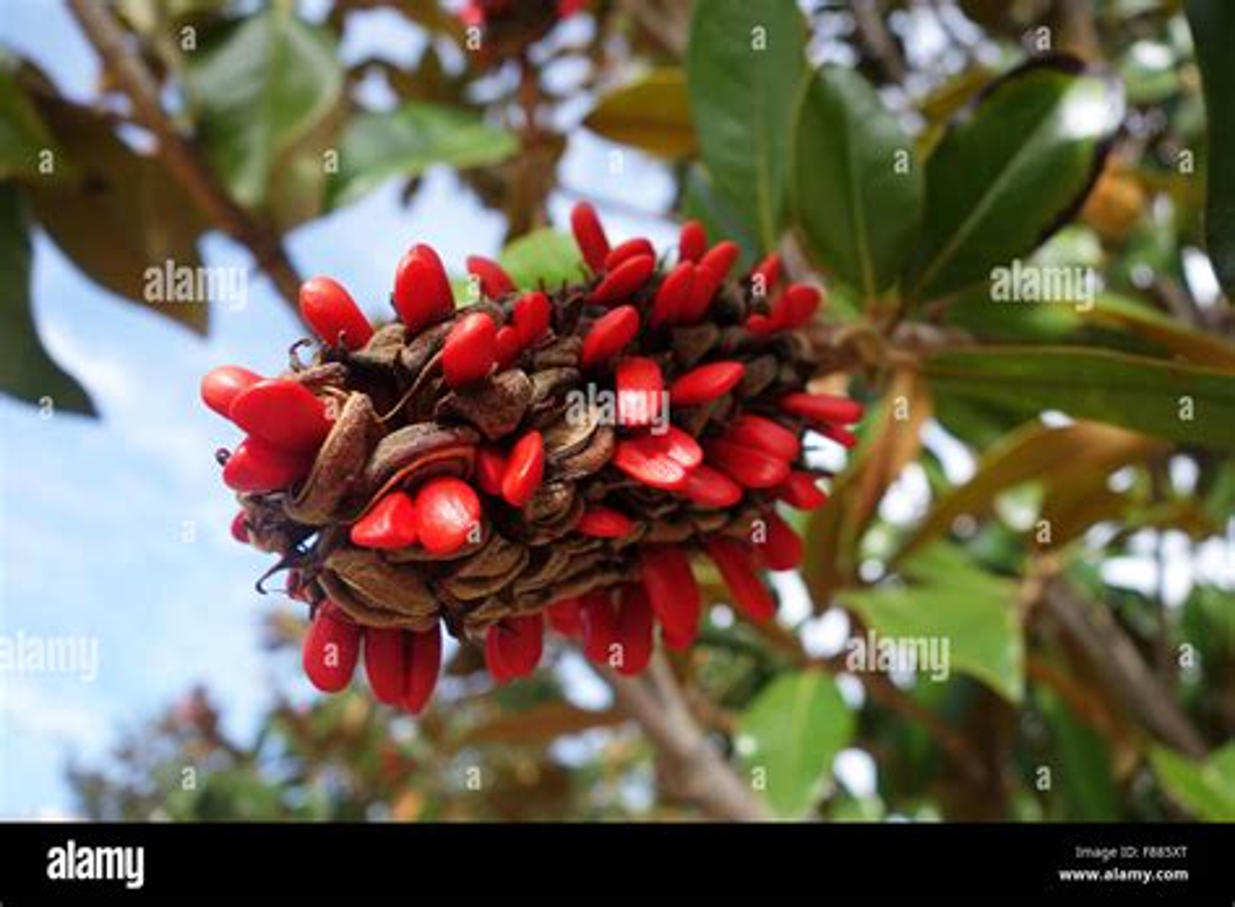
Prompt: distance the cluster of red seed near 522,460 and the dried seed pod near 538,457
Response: 0.1 inches.

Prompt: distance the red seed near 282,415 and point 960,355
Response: 6.1 inches.

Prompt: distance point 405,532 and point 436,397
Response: 1.0 inches.

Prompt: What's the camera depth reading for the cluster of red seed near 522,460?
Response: 11.4 inches.

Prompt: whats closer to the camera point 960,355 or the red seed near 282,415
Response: The red seed near 282,415.

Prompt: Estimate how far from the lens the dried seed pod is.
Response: 11.4 inches.

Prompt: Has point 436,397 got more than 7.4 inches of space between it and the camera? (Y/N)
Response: Y.

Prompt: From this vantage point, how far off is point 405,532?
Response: 11.1 inches.

